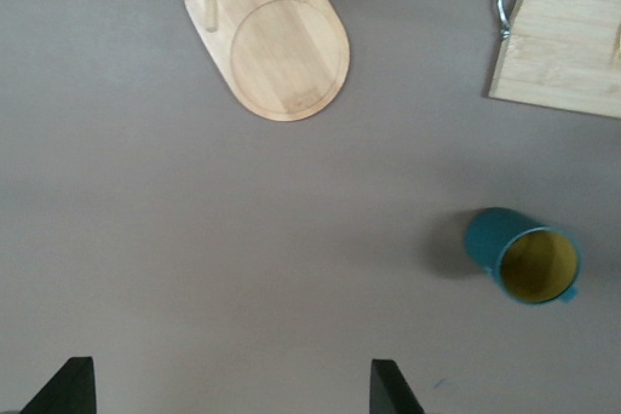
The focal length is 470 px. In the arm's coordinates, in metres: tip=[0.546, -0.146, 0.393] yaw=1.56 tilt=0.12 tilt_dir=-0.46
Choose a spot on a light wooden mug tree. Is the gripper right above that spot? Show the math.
Light wooden mug tree: pixel (270, 28)
Spot straight below the gripper: (271, 194)
Gap right in the image ~ 0.002 m
Gap up in the image ~ 0.185 m
Image right, in the arm's axes = (cos(yaw), sin(yaw)) = (cos(1.56), sin(1.56)) = (0.011, 1.000)
Image up, in the arm's axes = (-sin(yaw), cos(yaw)) = (-1.000, 0.011)
Move = gap right * image right + gap up * image up = 0.002 * (0.011, 1.000) + 0.185 * (-1.000, 0.011) = (-0.185, 0.004) m
Goal = tip + move = (0.546, -0.146) + (-0.185, 0.004) = (0.361, -0.142) m
Length of the move = sqrt((-0.185)**2 + 0.004**2) = 0.185 m
Lined up (within 0.02 m)? 0.185 >= 0.02, so no
